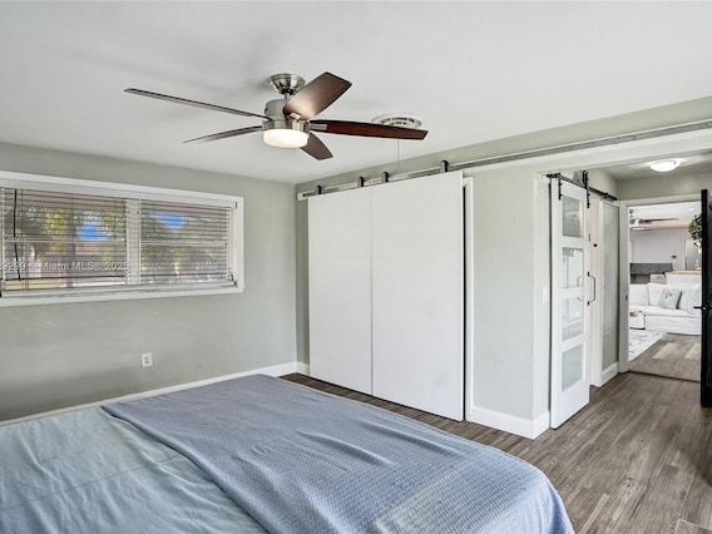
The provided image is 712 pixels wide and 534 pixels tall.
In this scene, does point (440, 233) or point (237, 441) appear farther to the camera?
point (440, 233)

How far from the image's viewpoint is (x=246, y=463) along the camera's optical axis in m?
1.62

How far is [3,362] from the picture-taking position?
3391 millimetres

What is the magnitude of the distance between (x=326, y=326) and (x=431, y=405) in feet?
5.04

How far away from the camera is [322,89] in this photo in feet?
5.72

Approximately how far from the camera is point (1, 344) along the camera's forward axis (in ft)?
11.1

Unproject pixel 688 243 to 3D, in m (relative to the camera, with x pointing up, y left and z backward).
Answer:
(0.58, -8.43, -10.28)

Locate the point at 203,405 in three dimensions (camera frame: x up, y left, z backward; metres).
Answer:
(-0.76, 0.83, -2.31)

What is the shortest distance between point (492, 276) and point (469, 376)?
0.88m

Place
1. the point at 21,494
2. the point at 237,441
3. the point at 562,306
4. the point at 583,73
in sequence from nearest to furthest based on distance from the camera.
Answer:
the point at 21,494
the point at 237,441
the point at 583,73
the point at 562,306

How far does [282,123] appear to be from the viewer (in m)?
2.06

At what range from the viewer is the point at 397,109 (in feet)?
8.77

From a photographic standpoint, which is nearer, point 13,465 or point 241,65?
point 13,465

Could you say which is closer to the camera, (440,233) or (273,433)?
(273,433)

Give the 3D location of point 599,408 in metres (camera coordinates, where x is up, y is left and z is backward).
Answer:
(-1.32, -2.29, -3.84)

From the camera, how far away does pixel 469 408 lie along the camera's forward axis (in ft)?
11.5

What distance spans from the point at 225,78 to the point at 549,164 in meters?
2.31

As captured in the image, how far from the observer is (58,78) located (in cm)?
225

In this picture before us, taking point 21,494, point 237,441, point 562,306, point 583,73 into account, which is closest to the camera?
point 21,494

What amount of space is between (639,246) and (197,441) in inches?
503

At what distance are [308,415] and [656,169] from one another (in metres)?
4.34

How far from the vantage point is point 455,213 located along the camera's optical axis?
3.52 metres

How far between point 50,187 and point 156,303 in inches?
51.8
